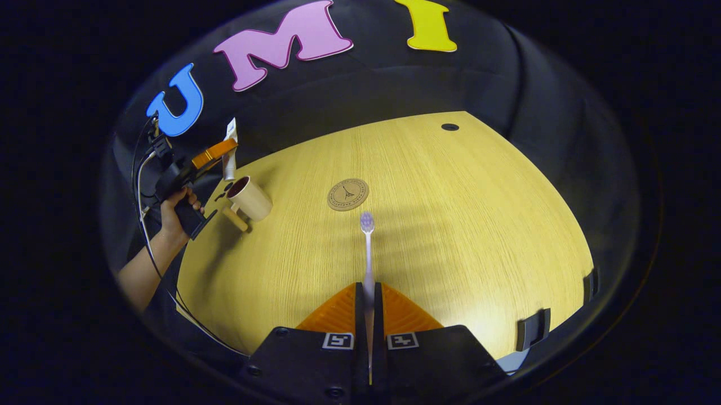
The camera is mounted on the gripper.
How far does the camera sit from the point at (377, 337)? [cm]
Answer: I'd say 7.0 centimeters.
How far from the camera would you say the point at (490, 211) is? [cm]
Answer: 25.6 centimeters, roughly.
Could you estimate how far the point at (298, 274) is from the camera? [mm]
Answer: Roughly 275 millimeters from the viewpoint.
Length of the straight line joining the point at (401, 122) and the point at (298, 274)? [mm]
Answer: 572 millimeters
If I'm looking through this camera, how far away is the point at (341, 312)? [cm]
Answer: Estimated at 9.6 centimeters.
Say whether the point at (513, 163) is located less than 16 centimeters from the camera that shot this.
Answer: no
